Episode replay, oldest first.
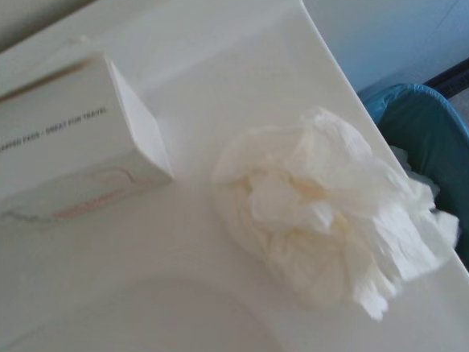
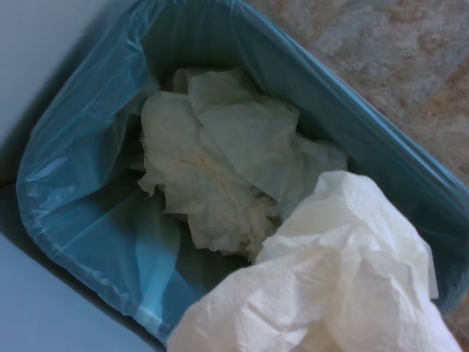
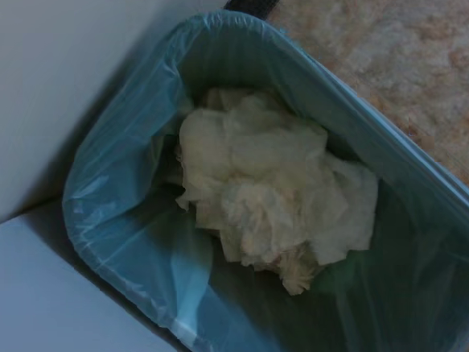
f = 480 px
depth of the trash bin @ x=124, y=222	50 centimeters
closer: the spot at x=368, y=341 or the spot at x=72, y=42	The spot at x=72, y=42
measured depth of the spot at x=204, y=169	60 centimeters
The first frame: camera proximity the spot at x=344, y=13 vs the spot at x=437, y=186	The spot at x=344, y=13
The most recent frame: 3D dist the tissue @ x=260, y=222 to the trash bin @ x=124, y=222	18 centimeters
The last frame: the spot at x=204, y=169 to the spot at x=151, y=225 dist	10 centimeters
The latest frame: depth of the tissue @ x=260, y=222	60 centimeters
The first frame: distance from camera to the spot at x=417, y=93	74 centimeters
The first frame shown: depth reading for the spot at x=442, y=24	66 centimeters
